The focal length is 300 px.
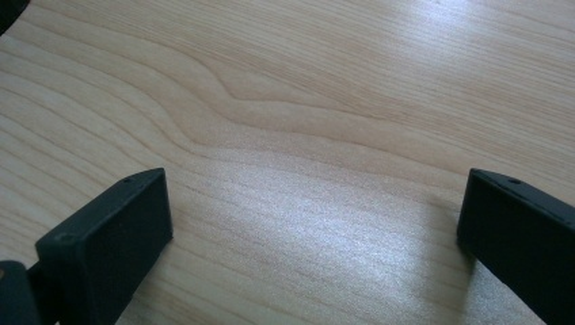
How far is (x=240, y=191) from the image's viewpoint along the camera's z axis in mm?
105

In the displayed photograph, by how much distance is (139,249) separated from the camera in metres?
0.070

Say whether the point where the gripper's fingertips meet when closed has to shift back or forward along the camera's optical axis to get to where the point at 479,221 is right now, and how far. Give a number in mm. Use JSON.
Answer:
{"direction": "back", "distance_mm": 35}

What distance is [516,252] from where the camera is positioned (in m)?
0.067

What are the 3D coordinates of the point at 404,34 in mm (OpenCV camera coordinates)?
(55, -60, 137)

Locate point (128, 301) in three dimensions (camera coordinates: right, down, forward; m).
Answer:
(-0.036, 0.032, 0.066)

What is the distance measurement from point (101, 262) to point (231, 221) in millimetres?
46

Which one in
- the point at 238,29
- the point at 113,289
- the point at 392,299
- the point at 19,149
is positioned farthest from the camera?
the point at 238,29

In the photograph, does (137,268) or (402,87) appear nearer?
(137,268)

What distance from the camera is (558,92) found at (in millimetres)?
123

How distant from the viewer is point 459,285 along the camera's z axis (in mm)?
92

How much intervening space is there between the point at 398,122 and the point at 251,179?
0.062 meters

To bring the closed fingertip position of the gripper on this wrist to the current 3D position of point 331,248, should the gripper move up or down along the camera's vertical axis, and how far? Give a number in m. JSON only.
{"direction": "down", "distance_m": 0.022}

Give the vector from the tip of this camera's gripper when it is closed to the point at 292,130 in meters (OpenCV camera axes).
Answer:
(-0.007, -0.019, 0.003)

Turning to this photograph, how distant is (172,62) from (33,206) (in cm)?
7.6

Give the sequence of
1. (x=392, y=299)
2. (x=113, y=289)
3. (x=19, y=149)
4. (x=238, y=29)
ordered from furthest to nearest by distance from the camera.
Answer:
1. (x=238, y=29)
2. (x=19, y=149)
3. (x=392, y=299)
4. (x=113, y=289)

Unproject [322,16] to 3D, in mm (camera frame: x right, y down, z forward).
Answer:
(17, -71, 143)

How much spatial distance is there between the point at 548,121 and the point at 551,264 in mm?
86

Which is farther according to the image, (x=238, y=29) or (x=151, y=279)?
(x=238, y=29)

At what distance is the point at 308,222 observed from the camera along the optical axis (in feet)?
0.327

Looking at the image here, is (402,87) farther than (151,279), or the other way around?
(402,87)

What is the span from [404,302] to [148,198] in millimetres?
80

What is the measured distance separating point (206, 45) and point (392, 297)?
12.6 centimetres

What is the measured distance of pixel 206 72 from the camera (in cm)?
12.8

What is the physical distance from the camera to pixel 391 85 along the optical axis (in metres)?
0.125

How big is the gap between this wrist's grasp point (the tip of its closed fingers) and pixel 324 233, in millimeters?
23

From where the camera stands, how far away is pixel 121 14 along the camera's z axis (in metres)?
0.144
